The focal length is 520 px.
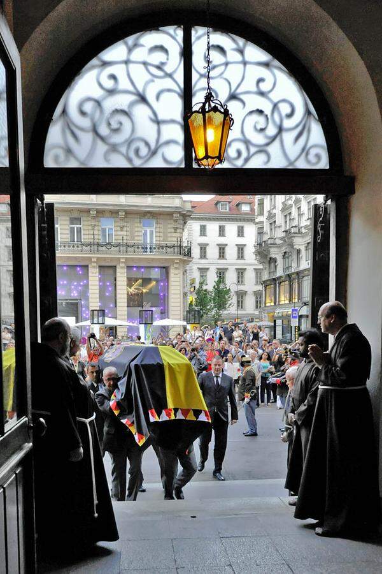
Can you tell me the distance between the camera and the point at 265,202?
55312mm

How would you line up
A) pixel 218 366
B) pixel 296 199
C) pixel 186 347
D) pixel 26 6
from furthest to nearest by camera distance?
pixel 296 199
pixel 186 347
pixel 218 366
pixel 26 6

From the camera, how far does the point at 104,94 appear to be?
5227 millimetres

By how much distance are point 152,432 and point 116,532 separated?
106 inches

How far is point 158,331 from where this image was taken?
30000mm

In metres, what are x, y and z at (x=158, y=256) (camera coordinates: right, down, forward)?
(-2.08, -1.96, 32.81)

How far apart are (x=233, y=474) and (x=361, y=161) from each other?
5819 mm

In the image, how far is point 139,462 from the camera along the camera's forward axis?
21.9 ft

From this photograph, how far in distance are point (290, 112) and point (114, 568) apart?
4.44m

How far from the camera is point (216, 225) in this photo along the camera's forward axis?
70.3 meters

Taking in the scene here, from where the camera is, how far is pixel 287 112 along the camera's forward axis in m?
5.36

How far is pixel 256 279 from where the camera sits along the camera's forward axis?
73438 mm

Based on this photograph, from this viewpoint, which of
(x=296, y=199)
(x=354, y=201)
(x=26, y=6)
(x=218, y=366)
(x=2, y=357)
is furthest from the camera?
(x=296, y=199)

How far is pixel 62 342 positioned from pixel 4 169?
166 centimetres

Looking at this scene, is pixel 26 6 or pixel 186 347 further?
pixel 186 347

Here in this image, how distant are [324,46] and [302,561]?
4356 millimetres

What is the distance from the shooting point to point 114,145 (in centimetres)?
520

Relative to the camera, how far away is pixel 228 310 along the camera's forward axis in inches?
2847

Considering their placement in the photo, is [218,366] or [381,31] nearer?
[381,31]

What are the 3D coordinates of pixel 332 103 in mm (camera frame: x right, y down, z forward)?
(1437, -1857, 5242)

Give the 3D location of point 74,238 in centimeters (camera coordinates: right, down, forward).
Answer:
(-722, -299, 3209)

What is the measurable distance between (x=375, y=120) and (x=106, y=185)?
2534 mm

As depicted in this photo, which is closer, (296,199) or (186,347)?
(186,347)
